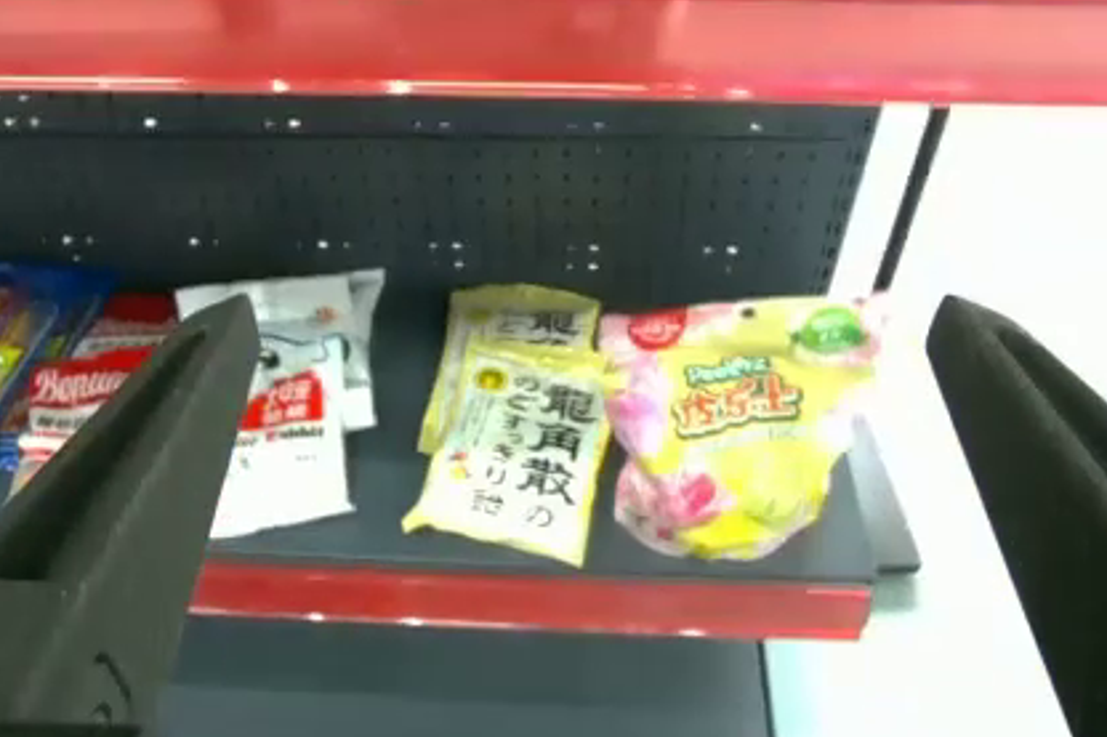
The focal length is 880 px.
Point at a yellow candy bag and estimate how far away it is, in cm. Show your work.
Location: (514, 464)
Opposite edges: (447, 430), (601, 462)
Size in the image = √((601 - 447)² + (462 - 430)²) = 157 px
True size ≈ 12.0 cm
Depth = focal length · true size / size in the image = 880 · 12.0 / 157 = 67.3 cm
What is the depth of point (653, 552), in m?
0.626
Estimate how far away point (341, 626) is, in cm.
101.0
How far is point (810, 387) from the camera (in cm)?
54.3
